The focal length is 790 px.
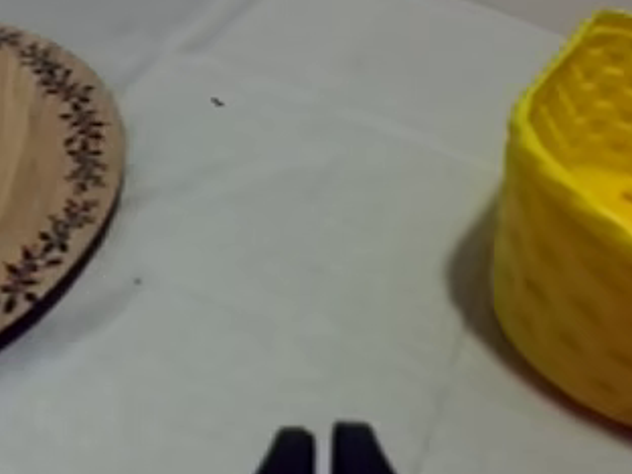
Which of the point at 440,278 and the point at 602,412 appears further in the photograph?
the point at 440,278

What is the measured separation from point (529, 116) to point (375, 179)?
0.429ft

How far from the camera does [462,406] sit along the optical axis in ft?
1.08

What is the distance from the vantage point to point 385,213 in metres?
0.41

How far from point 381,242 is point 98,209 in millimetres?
140

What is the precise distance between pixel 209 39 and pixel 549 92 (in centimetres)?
23.7

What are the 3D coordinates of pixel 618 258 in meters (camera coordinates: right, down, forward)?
(0.111, 0.007, 0.274)

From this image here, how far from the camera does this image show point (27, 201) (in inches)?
14.25

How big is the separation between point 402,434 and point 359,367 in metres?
0.04

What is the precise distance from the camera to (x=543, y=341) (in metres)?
0.33

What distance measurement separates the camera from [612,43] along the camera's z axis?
1.356ft

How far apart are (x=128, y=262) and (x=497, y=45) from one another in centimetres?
34.4

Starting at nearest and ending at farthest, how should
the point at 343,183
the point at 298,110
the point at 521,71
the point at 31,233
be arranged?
the point at 31,233, the point at 343,183, the point at 298,110, the point at 521,71

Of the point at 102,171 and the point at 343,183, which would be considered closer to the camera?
the point at 102,171

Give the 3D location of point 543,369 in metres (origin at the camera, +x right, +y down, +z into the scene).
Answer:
(0.101, 0.059, 0.336)

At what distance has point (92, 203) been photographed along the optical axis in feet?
1.19

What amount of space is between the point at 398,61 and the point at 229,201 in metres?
0.19

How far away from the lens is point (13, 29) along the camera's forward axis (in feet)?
1.53

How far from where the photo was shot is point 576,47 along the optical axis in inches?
14.78

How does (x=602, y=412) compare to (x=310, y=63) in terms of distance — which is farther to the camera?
(x=310, y=63)

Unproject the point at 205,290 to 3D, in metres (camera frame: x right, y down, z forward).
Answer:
(-0.050, 0.024, 0.352)

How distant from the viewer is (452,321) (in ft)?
1.19

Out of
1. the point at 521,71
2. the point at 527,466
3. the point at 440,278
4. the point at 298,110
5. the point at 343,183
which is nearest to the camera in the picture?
the point at 527,466
